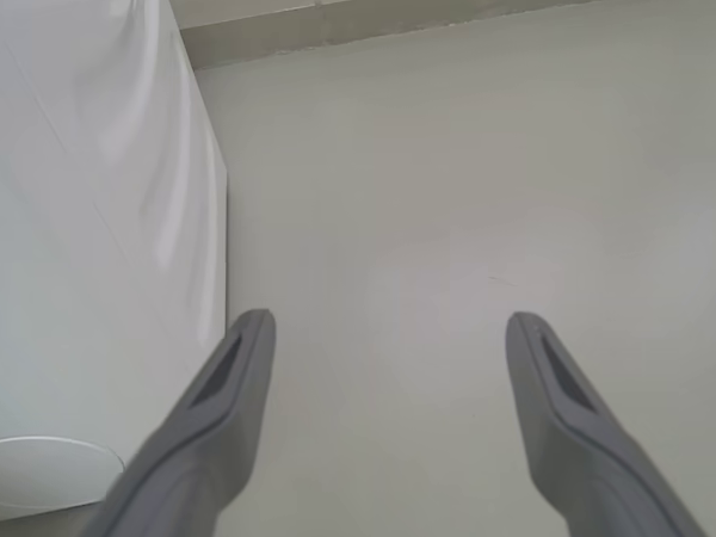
Work out how far pixel column 549, row 81 is from the camera's viewpoint. Use inches.
Answer:
35.1
Compare the depth of the round white cap at column 37, row 469 and pixel column 629, row 535; which is closer to the camera?
Answer:
pixel column 629, row 535
Compare the depth of pixel column 469, row 449 and pixel column 294, row 97; which is closer to the camera?
Answer:
pixel column 469, row 449
Is pixel column 458, row 522 at less than 10 inches from the camera? True or false?
Answer:
false
